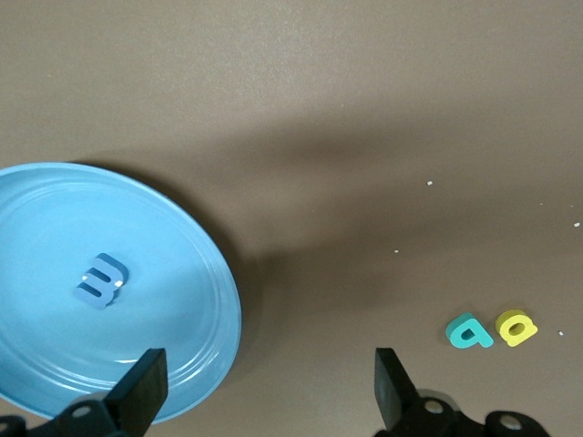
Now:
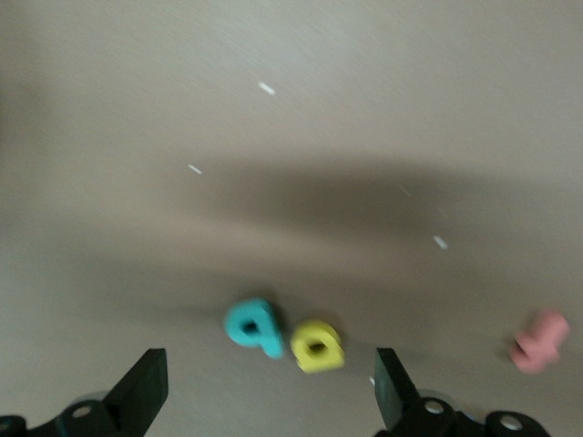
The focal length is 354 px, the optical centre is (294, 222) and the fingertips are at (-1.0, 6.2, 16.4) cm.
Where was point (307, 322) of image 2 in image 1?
[501, 313]
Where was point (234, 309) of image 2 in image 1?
[453, 327]
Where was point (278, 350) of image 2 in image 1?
[490, 340]
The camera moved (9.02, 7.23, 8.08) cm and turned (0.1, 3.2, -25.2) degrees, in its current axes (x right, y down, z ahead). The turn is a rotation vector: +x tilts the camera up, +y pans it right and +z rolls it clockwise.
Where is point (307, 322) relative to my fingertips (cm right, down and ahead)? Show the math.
In image 1: (501, 313)
Lens distortion: small
Without the rotation = (501, 313) rotated by (-0.1, -3.2, 25.2) degrees = (420, 384)
Disparity in x = 420 - 307 = 113 px
Pixels from centre = 420 - 294 = 126 px
Depth = (focal length · move right - pixels from centre · move ahead) / disparity = (354 · 9.02 - 126 · 8.08) / 113 = (3193.08 - 1018.08) / 113 = 2175 / 113 = 19.2 cm
Right of the camera = (x - centre x) · depth / focal length = (307 - 294) · 19.2 / 354 = 0.7 cm
Down from the camera = (y - centre y) · depth / focal length = (322 - 222) · 19.2 / 354 = 5.4 cm
From the fingertips = (right, down, depth) - fingertips = (0.7, 5.4, 19.2) - (-1.0, 6.2, 16.4) = (1.7, -0.8, 2.8) cm
If I closed now, would that point be between the fingertips? no
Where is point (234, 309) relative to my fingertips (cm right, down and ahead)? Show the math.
In image 1: (453, 327)
Lens distortion: small
Without the rotation = (453, 327) rotated by (-0.1, -3.2, 25.2) degrees = (372, 378)
Disparity in x = 372 - 234 = 138 px
Pixels from centre = 372 - 294 = 78 px
Depth = (focal length · move right - pixels from centre · move ahead) / disparity = (354 · 9.02 - 78 · 8.08) / 138 = (3193.08 - 630.24) / 138 = 2562.84 / 138 = 18.6 cm
Right of the camera = (x - centre x) · depth / focal length = (234 - 294) · 18.6 / 354 = -3.2 cm
Down from the camera = (y - centre y) · depth / focal length = (309 - 222) · 18.6 / 354 = 4.6 cm
From the fingertips = (right, down, depth) - fingertips = (-3.2, 4.6, 18.6) - (-1.0, 6.2, 16.4) = (-2.2, -1.6, 2.2) cm
If I closed now, would that point be between the fingertips? no
